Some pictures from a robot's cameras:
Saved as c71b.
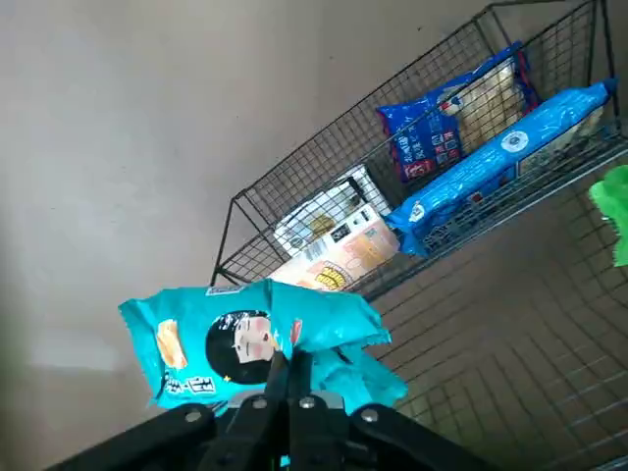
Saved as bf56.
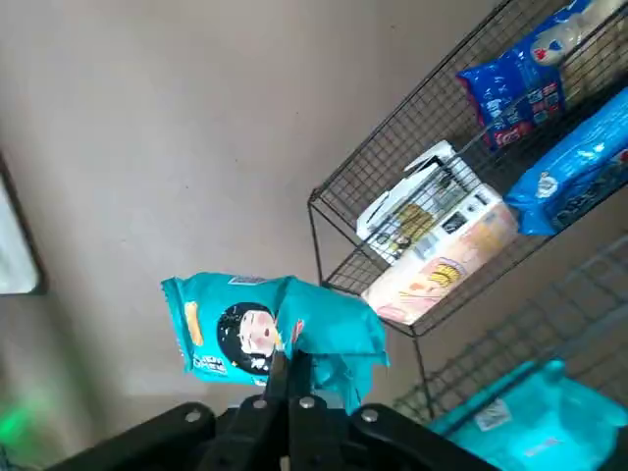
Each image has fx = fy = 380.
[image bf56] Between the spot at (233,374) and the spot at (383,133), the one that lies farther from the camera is the spot at (383,133).
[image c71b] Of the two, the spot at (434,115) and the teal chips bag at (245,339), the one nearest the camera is the teal chips bag at (245,339).
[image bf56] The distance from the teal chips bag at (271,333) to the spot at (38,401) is 85.2 centimeters.
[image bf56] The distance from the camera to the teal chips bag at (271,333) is 15.5 centimeters.
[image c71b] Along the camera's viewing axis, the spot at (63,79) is 55.2 centimeters out.
